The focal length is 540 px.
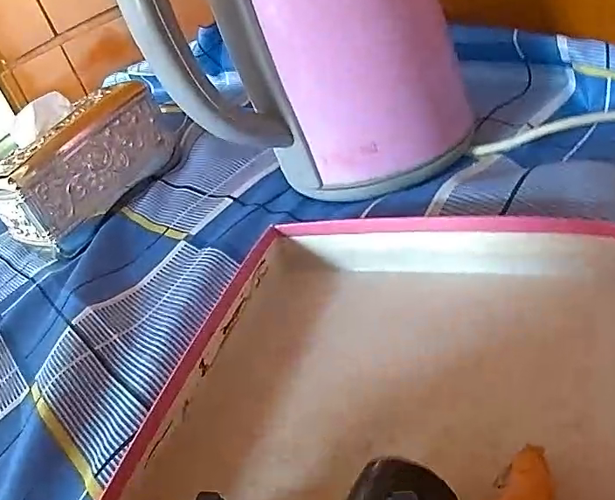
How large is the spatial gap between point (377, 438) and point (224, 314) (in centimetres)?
9.9

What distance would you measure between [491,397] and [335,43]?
20.7cm

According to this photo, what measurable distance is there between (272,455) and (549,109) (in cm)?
32.9

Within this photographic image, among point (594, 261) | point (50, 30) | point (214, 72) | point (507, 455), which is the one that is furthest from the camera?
point (50, 30)

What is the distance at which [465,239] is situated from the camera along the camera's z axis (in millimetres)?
252

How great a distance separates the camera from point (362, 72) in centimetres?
30.3

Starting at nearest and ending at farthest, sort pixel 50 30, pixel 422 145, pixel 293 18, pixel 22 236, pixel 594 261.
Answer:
pixel 594 261, pixel 293 18, pixel 422 145, pixel 22 236, pixel 50 30

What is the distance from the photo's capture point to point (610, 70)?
36.5cm

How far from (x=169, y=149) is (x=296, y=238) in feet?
0.934

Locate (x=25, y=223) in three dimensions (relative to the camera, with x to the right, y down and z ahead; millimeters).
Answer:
(-255, -35, 445)

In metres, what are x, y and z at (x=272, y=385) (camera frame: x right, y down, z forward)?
(-0.016, 0.062, 0.243)

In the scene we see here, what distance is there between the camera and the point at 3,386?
0.332 meters

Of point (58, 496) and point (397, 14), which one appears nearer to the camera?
point (58, 496)

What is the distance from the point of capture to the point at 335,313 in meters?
0.268

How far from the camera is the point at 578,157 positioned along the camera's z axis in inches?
11.90

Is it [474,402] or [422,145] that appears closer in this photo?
[474,402]

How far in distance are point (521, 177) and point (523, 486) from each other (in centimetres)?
19.4

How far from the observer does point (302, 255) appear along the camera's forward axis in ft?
0.978

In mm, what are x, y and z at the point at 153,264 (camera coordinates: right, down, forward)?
(-114, 8, 390)

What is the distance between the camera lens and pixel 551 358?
20.4cm

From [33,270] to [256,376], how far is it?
33.3 centimetres

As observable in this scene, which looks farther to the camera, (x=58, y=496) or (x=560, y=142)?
(x=560, y=142)

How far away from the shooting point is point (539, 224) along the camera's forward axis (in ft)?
0.766
